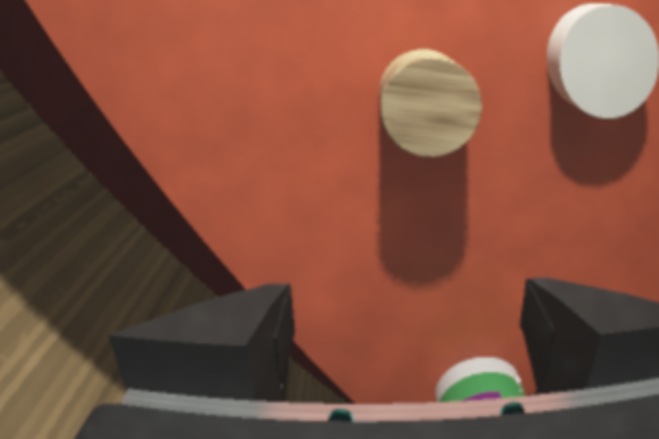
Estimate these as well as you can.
the cylinder at pixel (430, 102) lateral position vs fingertips ... Right 1.5cm.
end effector advance needed to reach the cap at pixel (603, 59) ... 11.4cm.
estimated depth of the cylinder at pixel (430, 102) ... 22.7cm.
the cap at pixel (603, 59) side relative to gripper (left/right) ... Right.
